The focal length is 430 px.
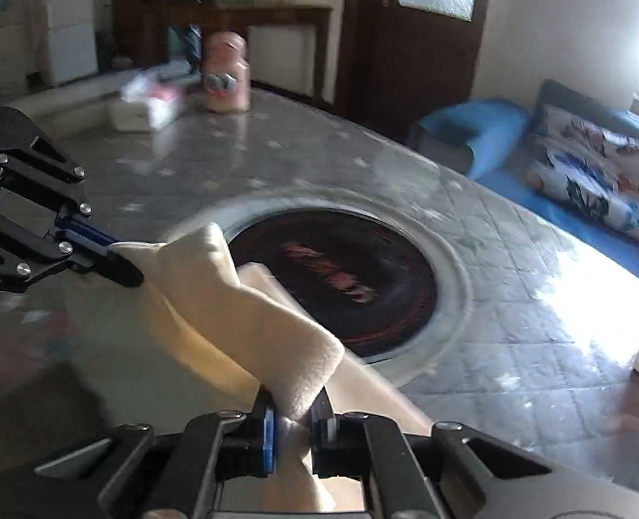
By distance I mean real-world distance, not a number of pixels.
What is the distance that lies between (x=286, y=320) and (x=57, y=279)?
0.348 metres

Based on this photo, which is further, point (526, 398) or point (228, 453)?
point (526, 398)

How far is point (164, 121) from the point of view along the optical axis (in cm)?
70.9

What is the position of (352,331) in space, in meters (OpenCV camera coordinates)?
(0.029, 0.062, 0.367)

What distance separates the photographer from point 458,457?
0.247 ft

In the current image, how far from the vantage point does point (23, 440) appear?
0.235m

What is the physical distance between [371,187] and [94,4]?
14.631 feet

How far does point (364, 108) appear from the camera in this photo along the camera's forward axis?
254.0cm

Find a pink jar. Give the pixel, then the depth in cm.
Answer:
[226, 76], 72.9 cm

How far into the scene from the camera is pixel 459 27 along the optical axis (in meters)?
1.948

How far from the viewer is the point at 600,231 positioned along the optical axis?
4.233 feet

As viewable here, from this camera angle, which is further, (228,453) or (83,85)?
(83,85)

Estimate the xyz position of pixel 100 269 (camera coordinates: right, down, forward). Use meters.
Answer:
(-0.122, 0.004, 0.217)

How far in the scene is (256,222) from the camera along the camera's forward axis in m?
0.486

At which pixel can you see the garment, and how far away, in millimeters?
(245, 308), 142 millimeters

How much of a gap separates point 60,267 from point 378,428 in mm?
191

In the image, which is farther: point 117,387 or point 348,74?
point 348,74

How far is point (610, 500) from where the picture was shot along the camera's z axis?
0.162 ft

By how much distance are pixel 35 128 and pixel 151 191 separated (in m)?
0.299
